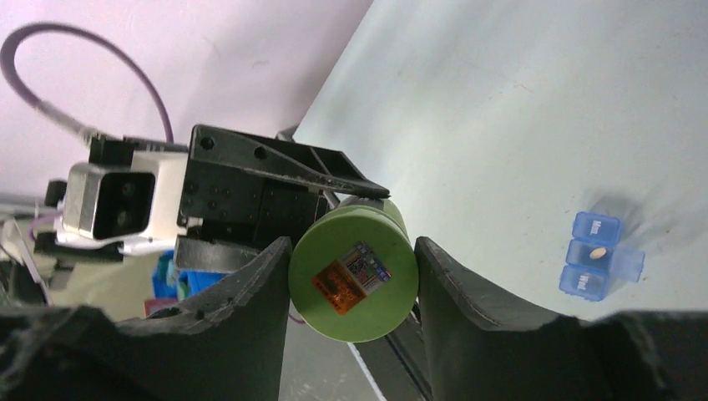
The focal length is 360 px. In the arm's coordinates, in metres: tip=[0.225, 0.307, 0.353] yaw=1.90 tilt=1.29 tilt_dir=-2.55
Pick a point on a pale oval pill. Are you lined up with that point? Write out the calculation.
Pale oval pill: at (598, 252)
Spot straight below the gripper: (563, 284)
Gap right in the picture ≈ 0.036 m
Gap up in the picture ≈ 0.029 m
Picture right, in the arm's axes = (cos(yaw), sin(yaw)) = (cos(1.90), sin(1.90)) = (-0.323, 0.946)
Picture up, in the arm's axes = (-sin(yaw), cos(yaw)) = (-0.946, -0.323)
Move = gap right × picture right + gap up × picture up = 0.036 × (-0.323, 0.946) + 0.029 × (-0.946, -0.323) = (-0.039, 0.025) m
Goal = tip + move = (0.225, 0.307) + (-0.039, 0.025) = (0.186, 0.332) m
Distance to move = √((-0.039)² + 0.025²) = 0.046 m
Lined up (within 0.02 m)? 0.046 ≥ 0.02, so no
